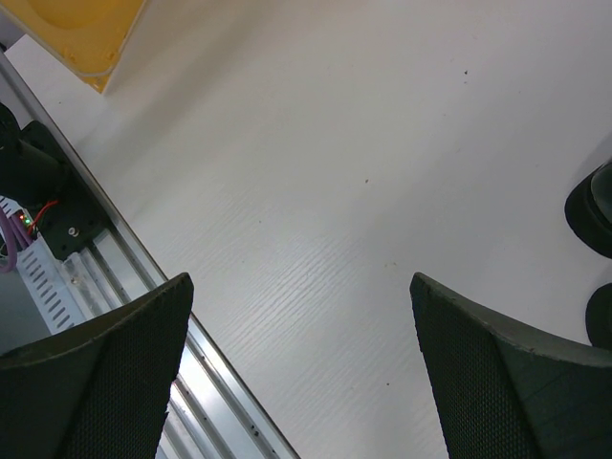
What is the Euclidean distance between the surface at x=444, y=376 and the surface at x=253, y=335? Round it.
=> Roughly 24 centimeters.
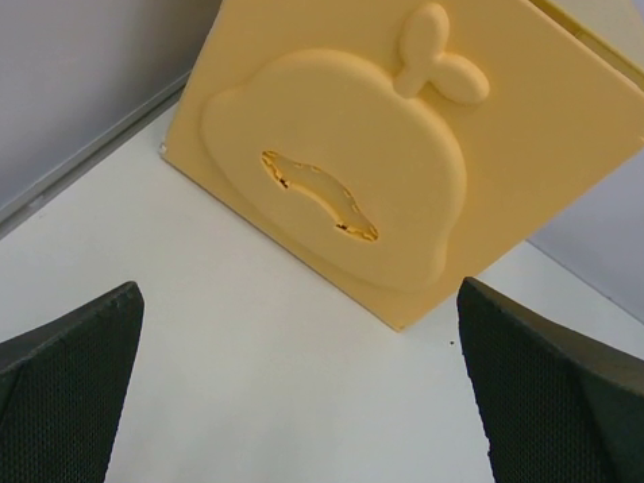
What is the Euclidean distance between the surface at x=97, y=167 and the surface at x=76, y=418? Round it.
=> Roughly 50 centimeters.
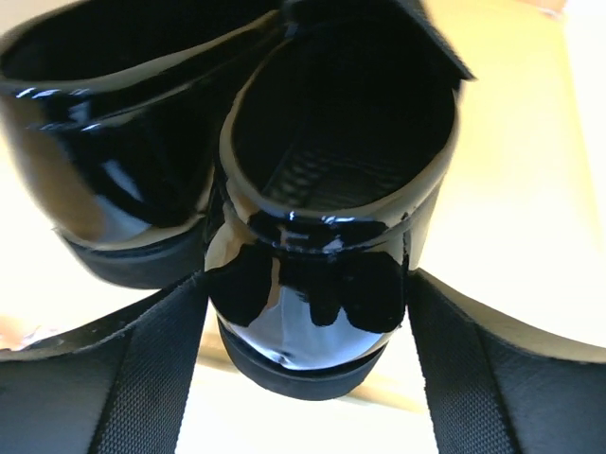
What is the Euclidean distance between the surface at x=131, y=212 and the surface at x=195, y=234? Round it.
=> Roughly 3 centimeters.
